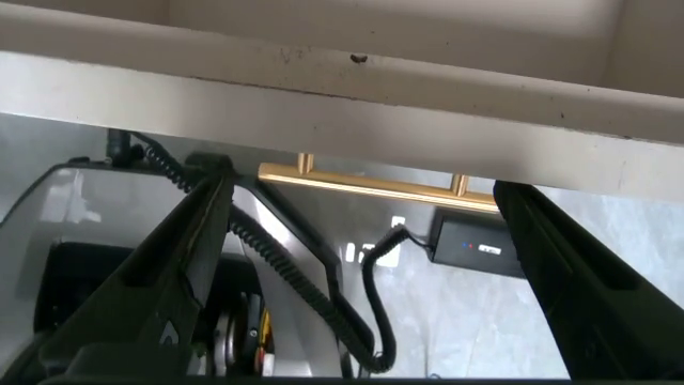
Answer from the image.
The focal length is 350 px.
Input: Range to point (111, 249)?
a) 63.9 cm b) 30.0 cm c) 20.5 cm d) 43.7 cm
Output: d
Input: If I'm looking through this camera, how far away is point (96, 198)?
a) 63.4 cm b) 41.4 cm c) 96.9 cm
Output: b
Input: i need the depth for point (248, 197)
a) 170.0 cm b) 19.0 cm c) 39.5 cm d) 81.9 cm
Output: c
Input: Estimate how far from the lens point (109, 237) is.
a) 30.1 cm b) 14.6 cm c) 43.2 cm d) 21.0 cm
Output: c
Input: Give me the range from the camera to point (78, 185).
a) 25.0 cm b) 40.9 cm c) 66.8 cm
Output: b
